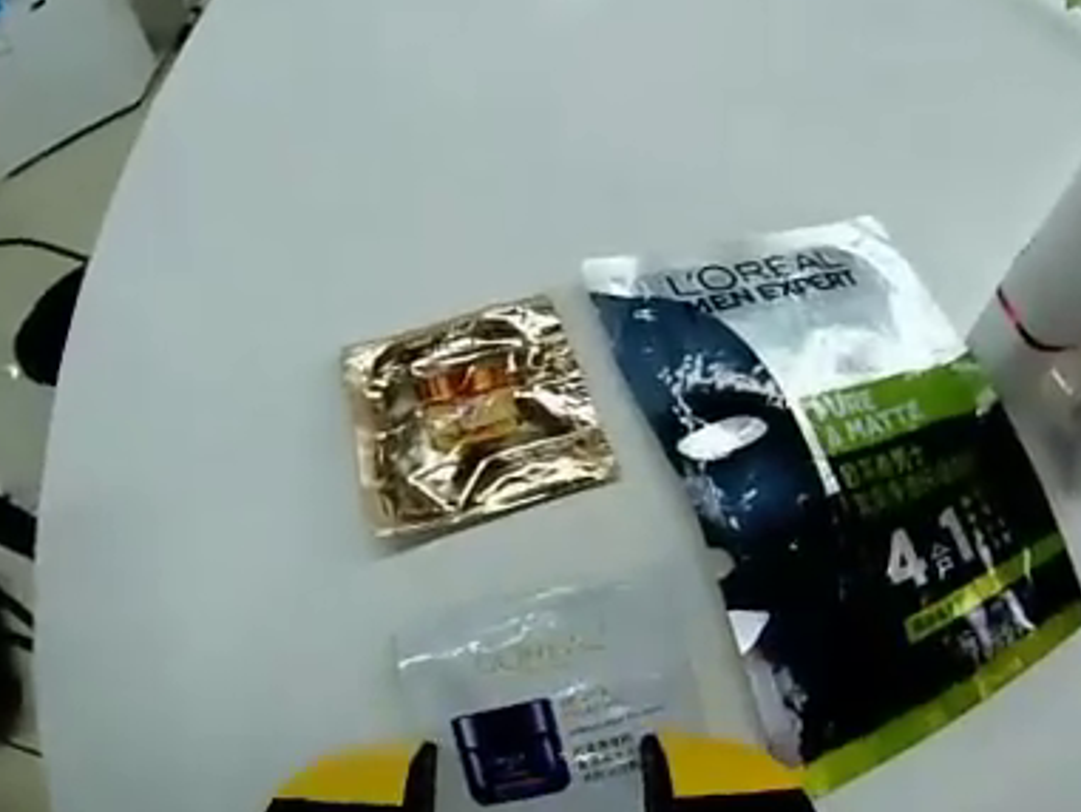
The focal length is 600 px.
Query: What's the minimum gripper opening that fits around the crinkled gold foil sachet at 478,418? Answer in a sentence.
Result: The true width of the crinkled gold foil sachet at 478,418 is 2.5 inches.
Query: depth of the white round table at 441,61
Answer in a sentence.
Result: From the lens, the white round table at 441,61 is about 9.8 inches away.
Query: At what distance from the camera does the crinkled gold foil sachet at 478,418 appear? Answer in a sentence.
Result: The crinkled gold foil sachet at 478,418 appears at a camera distance of 6.2 inches.
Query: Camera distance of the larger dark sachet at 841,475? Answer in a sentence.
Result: The depth of the larger dark sachet at 841,475 is 5.6 inches.
